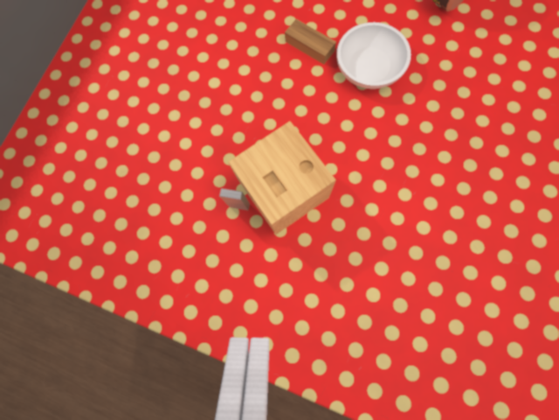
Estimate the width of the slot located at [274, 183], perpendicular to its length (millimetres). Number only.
14
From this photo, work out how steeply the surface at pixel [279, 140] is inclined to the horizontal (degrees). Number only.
0
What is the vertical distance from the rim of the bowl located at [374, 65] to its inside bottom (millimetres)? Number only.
23
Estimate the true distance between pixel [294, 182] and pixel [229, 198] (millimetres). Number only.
79
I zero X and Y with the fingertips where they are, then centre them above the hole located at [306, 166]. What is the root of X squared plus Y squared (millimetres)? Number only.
151
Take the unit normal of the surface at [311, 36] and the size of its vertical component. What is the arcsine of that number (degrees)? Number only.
90
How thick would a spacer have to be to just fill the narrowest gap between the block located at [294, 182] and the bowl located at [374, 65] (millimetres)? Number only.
120
